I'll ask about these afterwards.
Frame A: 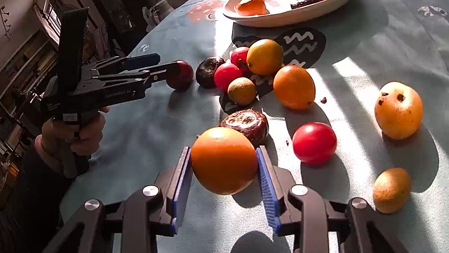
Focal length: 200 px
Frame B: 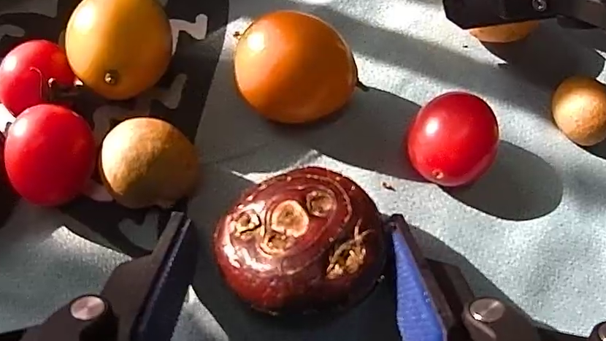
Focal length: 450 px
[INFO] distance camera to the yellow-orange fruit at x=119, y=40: 132 mm
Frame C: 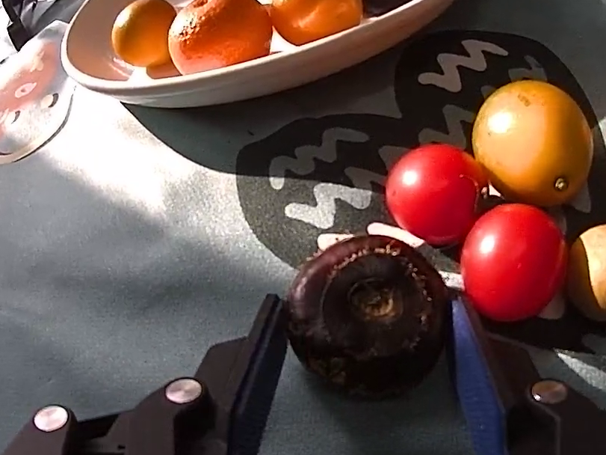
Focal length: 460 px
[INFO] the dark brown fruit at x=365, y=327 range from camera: 110 mm
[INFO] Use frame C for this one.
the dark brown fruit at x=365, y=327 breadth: 40 mm
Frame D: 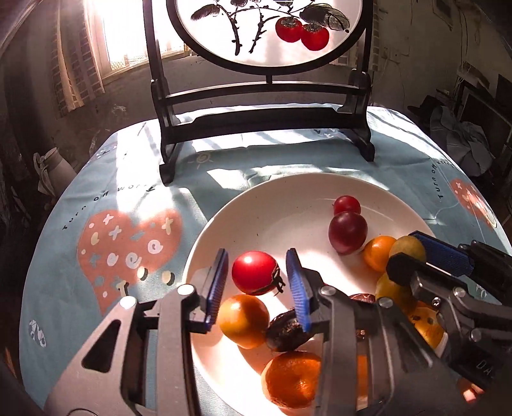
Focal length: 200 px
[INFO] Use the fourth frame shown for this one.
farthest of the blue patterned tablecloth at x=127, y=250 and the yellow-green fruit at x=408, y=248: The blue patterned tablecloth
